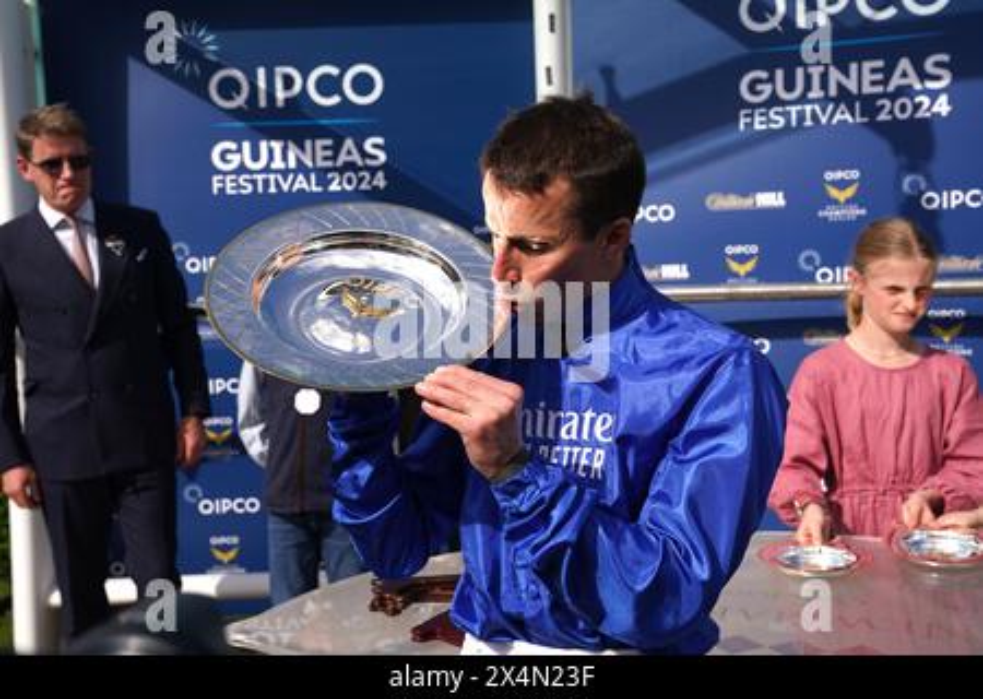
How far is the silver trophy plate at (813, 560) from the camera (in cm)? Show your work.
Endpoints: (769, 560), (858, 560)
Actual span ~ 19.8 cm
Span in pixels = 858 - 769 = 89 px
Focal length ~ 1140 px
Depth = focal length * actual span / span in pixels = 1140 * 19.8 / 89 = 253.6 cm
